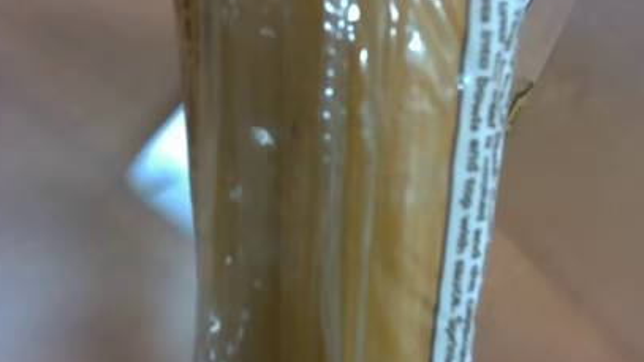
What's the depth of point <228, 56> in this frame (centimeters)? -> 6.1
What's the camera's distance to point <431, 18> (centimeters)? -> 5.8
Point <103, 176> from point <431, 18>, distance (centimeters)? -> 27.1
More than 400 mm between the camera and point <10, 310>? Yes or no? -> No.
